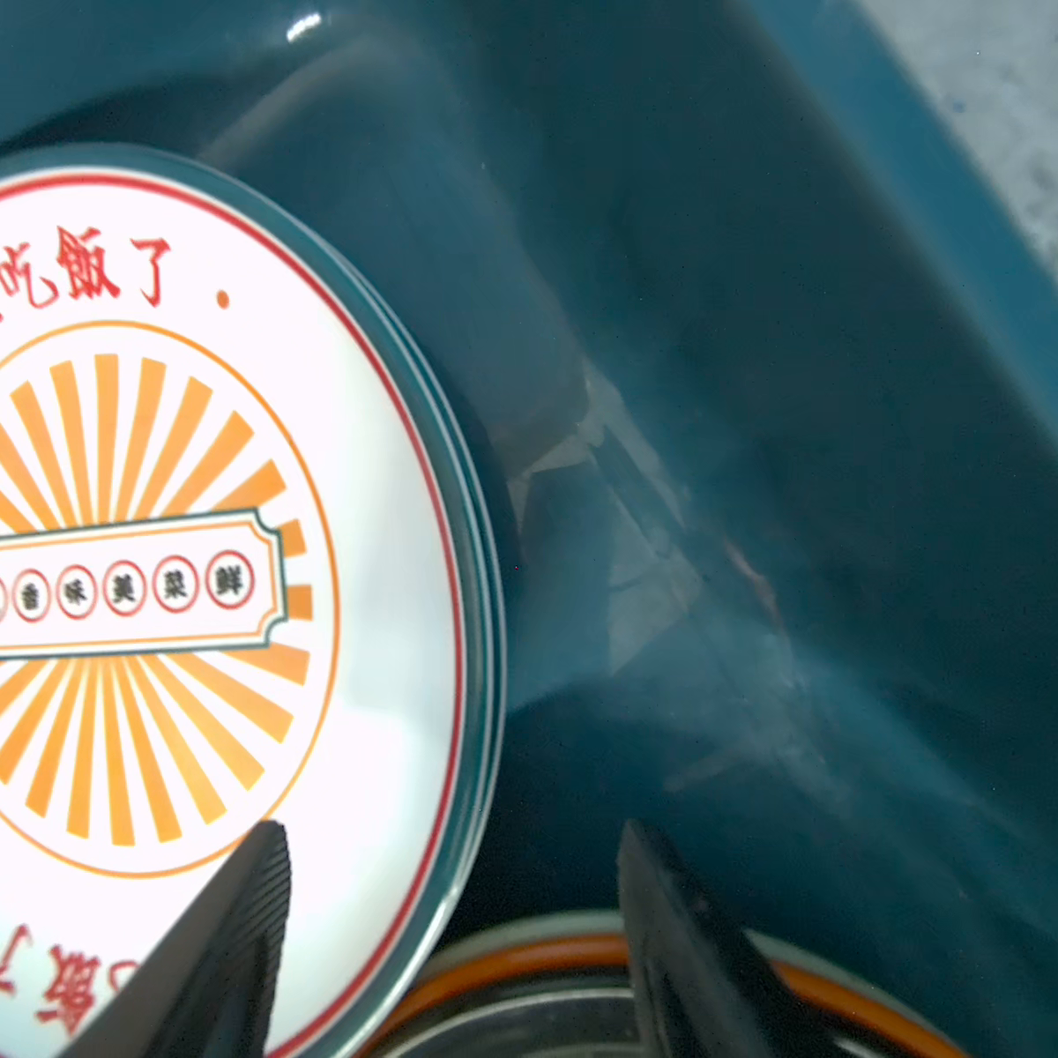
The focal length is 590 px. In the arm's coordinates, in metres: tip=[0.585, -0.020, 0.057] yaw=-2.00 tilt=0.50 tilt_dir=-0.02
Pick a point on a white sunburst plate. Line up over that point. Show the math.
White sunburst plate: pixel (113, 588)
Where the gripper would land: (467, 833)
Offset right in the picture: about -0.083 m
Offset up in the picture: about 0.036 m
Picture right, in the arm's axes = (cos(yaw), sin(yaw)) = (cos(-2.00), sin(-2.00)) = (-0.416, -0.909)
Picture up, in the arm's axes = (-sin(yaw), cos(yaw)) = (0.909, -0.416)
Move = offset right * picture right + offset up * picture up = -0.083 * (-0.416, -0.909) + 0.036 * (0.909, -0.416) = (0.067, 0.060) m
Goal = tip + move = (0.585, -0.020) + (0.067, 0.060) = (0.652, 0.040) m
Length of the move = sqrt(0.067^2 + 0.060^2) = 0.090 m
Already lined up (within 0.02 m)? 0.090 >= 0.02, so no
